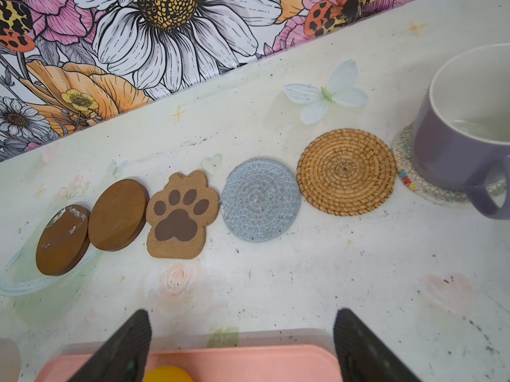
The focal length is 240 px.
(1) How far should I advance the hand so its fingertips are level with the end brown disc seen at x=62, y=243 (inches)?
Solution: 9.8 in
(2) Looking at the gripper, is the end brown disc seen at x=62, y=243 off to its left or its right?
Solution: left
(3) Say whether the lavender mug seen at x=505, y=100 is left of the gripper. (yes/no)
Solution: no
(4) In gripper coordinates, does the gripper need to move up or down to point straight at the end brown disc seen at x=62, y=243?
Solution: down
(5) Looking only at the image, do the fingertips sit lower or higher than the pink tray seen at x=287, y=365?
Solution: higher
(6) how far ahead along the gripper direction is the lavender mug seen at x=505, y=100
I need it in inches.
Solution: 6.1 in
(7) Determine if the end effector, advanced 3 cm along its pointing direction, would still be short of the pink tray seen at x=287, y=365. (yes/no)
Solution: yes
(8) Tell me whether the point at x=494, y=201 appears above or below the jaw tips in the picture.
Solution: above
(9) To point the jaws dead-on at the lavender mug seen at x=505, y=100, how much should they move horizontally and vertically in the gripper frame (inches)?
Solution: 9.2 in to the right / 2.2 in up
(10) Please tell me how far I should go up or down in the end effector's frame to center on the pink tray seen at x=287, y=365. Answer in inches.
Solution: 6.1 in down
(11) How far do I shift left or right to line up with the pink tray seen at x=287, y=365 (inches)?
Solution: 1.8 in to the right
